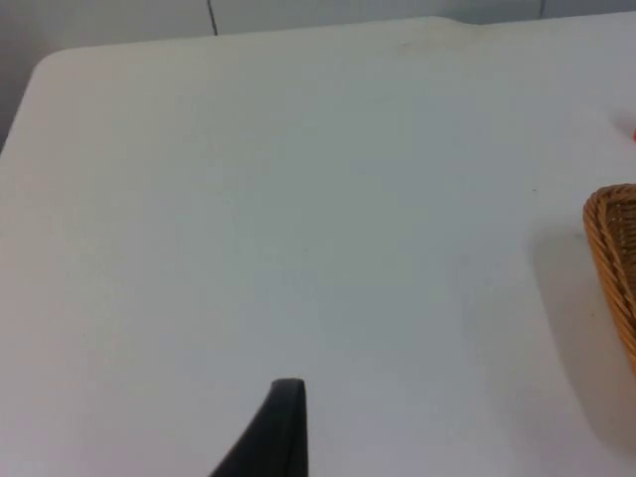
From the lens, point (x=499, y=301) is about 19.0 inches away.
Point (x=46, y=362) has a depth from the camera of 18.5 inches.
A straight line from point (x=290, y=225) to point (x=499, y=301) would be 7.6 inches long.
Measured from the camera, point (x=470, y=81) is 26.7 inches away.
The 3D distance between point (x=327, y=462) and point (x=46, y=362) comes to 9.0 inches.
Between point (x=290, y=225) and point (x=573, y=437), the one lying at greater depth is point (x=290, y=225).
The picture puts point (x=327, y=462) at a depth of 16.0 inches.
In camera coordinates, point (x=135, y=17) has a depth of 30.3 inches.
